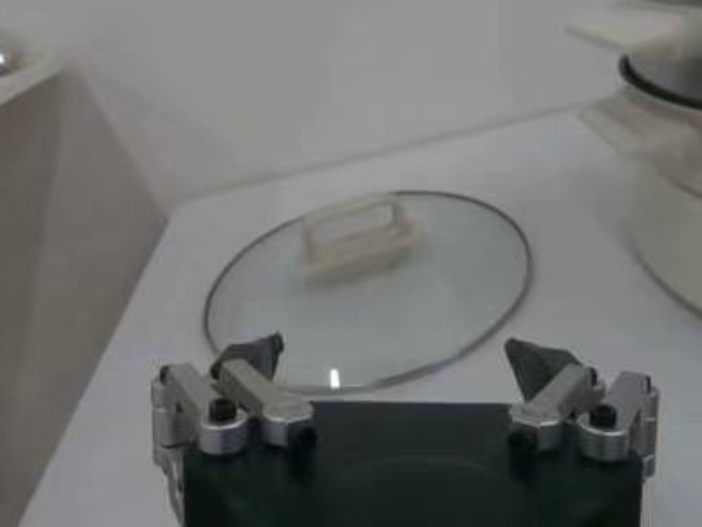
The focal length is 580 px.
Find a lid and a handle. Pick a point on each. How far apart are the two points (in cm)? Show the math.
Lid: pixel (385, 278), depth ≈ 48.4 cm
Handle: pixel (639, 27), depth ≈ 29.6 cm
Gap in the image plane ≈ 19.9 cm
Depth gap = 48.4 - 29.6 = 18.8 cm
Distance = √(gap in the image plane² + depth gap²) = √(19.9² + 18.8²) = 27.4 cm
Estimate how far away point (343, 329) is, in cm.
43.6
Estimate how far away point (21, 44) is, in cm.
64.1
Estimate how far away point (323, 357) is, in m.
0.412
